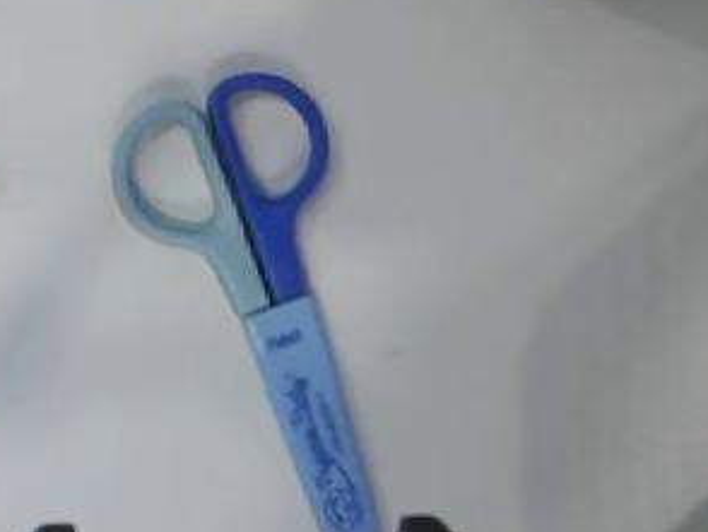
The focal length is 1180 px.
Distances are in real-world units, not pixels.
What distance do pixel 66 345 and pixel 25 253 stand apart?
24 mm

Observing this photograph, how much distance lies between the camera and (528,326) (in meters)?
0.304

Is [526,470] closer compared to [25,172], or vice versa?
[25,172]

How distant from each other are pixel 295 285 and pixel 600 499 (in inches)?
3.87

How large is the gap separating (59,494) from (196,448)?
1.39 inches

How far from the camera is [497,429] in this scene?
30.4 cm

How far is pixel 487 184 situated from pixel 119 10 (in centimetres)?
10.0

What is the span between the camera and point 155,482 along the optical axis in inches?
11.29

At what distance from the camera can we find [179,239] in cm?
28.1

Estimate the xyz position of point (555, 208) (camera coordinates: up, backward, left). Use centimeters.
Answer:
(1.4, -30.4, -5.0)

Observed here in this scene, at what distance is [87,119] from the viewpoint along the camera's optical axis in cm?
27.9

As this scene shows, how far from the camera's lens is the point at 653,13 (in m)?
0.306

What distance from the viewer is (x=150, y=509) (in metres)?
0.287

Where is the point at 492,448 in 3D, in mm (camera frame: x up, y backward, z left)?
(-47, -304, -35)

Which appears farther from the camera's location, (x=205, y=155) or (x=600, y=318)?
(x=600, y=318)

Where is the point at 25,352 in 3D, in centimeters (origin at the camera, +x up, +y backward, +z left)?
(-2.1, -27.9, 7.9)

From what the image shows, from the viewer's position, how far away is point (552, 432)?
0.307 m

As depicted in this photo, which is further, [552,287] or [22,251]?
[552,287]

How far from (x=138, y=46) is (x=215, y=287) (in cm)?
6.1

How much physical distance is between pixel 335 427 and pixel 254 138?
7.4 centimetres

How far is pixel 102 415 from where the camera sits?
28.3 centimetres
